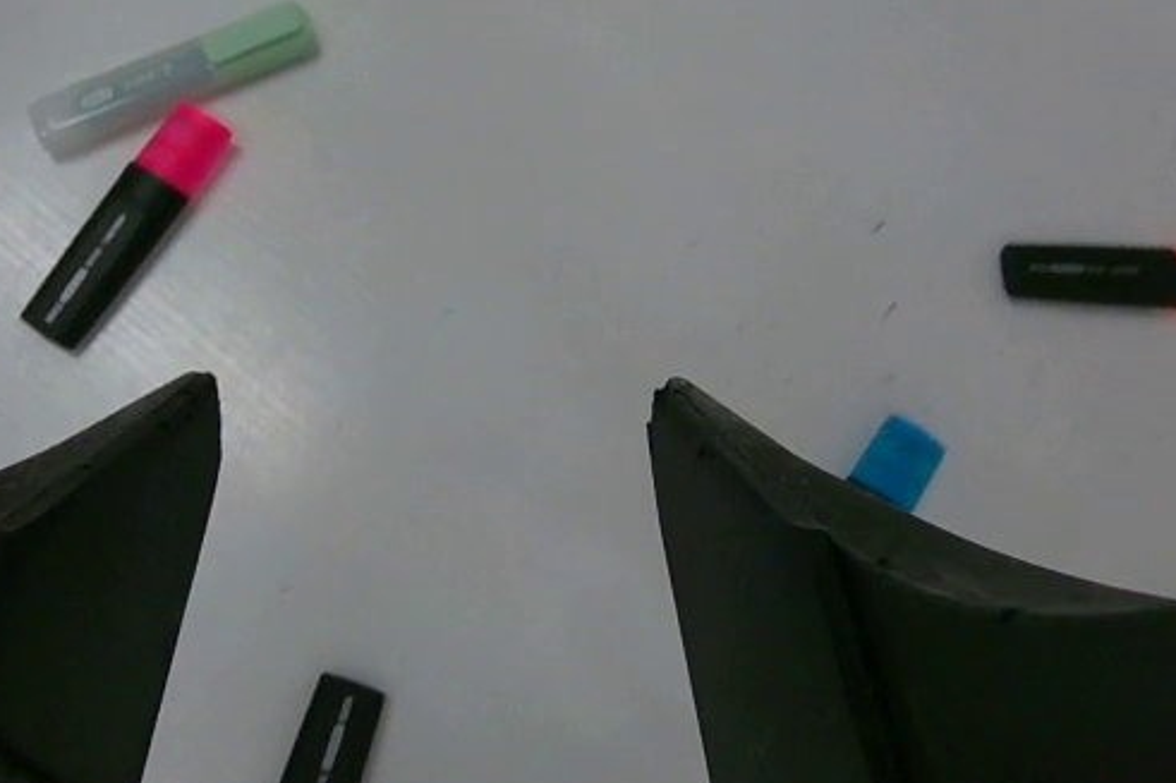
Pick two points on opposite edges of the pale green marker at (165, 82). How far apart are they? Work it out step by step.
Actual size: about 11.8 cm
Endpoints: (35, 134), (311, 24)
Size in the image = sqrt((311 - 35)^2 + (134 - 24)^2) = 297 px
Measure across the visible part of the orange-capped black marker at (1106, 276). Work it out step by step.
Actual size: about 2.5 cm
Endpoints: (1106, 305), (1107, 245)
Size in the image = sqrt((1107 - 1106)^2 + (305 - 245)^2) = 60 px
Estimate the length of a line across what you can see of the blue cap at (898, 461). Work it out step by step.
Actual size: about 2.6 cm
Endpoints: (868, 444), (931, 480)
Size in the image = sqrt((931 - 868)^2 + (480 - 444)^2) = 73 px
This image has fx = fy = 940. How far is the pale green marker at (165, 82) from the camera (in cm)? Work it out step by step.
Depth = focal length * actual size / size in the image = 940 * 11.8 / 297 = 37.3 cm
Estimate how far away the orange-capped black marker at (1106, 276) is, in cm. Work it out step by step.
Depth = focal length * actual size / size in the image = 940 * 2.5 / 60 = 39.2 cm
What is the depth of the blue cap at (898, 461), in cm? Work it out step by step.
Depth = focal length * actual size / size in the image = 940 * 2.6 / 73 = 33.5 cm
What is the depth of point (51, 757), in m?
0.091
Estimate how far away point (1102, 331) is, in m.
0.398
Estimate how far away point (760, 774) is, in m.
0.093
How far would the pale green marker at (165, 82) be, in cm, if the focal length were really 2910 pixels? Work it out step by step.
Depth = focal length * actual size / size in the image = 2910 * 11.8 / 297 = 115.6 cm
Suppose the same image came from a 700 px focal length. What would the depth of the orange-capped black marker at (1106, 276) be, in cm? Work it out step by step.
Depth = focal length * actual size / size in the image = 700 * 2.5 / 60 = 29.2 cm
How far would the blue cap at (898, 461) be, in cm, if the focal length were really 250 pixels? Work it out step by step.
Depth = focal length * actual size / size in the image = 250 * 2.6 / 73 = 8.9 cm
